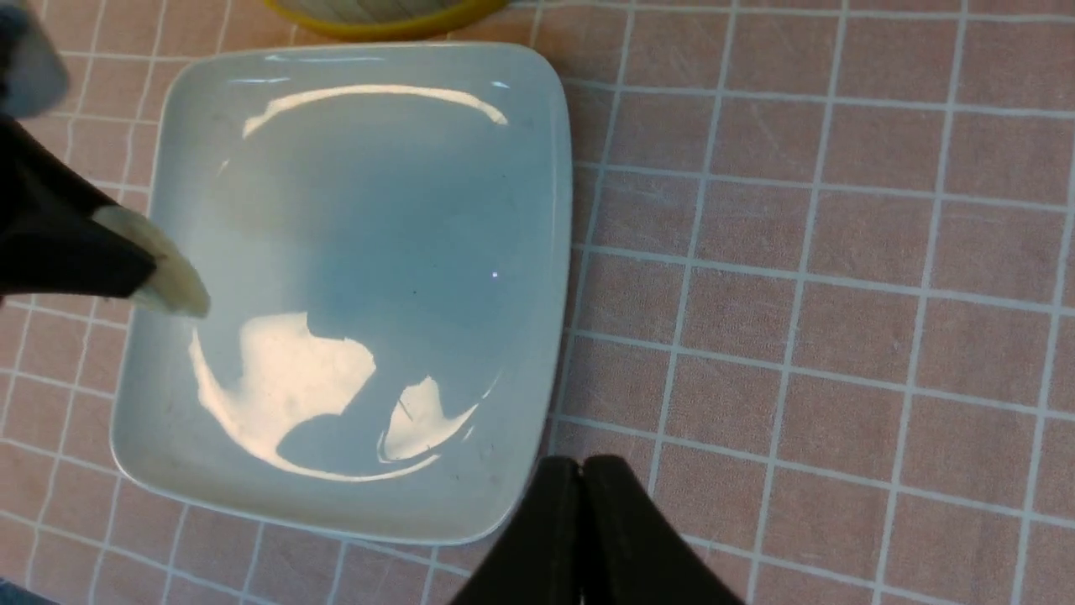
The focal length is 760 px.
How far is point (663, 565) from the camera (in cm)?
8.3
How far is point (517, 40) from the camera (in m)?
0.384
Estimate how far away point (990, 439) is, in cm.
30.0
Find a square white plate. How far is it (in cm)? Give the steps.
Pixel: (330, 410)
Endpoints: (312, 527), (391, 45)
Apparent size = √((391 − 312)² + (527 − 45)²) = 488 px
True size ≈ 24.3 cm
Depth = focal length × true size / apparent size = 760 × 24.3 / 488 = 37.8 cm
